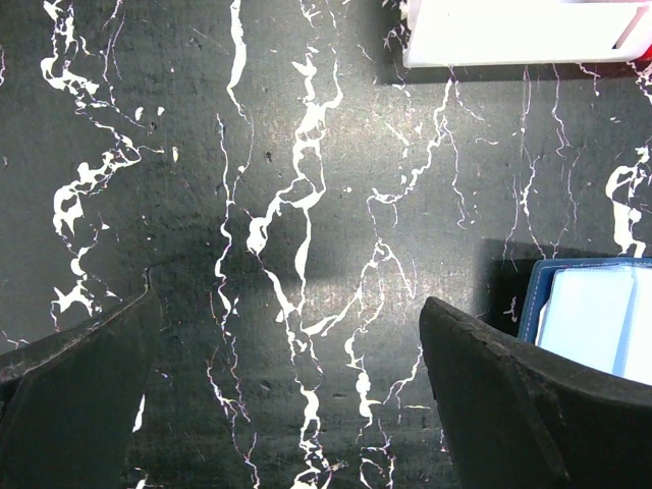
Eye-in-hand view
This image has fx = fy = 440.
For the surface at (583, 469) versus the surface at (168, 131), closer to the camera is the surface at (583, 469).
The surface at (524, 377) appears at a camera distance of 9 cm.
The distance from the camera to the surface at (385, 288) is 26 cm.
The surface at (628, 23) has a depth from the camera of 22 cm.
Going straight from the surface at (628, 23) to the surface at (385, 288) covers 17 cm.
